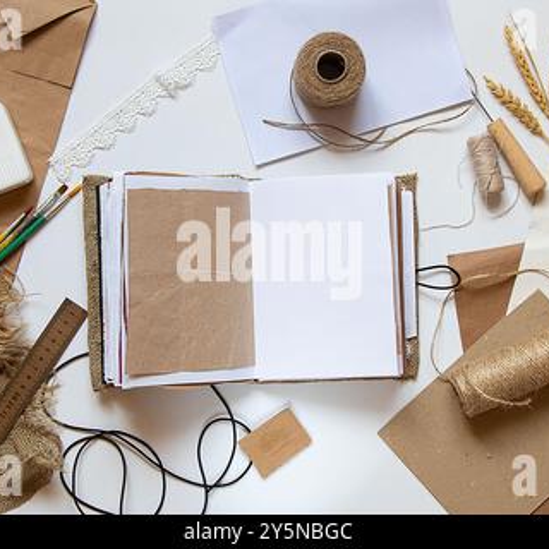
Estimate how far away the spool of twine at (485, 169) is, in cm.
105.6
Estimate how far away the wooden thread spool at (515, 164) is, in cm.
105.9
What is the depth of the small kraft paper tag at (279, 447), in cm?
105.7
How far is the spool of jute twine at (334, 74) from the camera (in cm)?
100.2
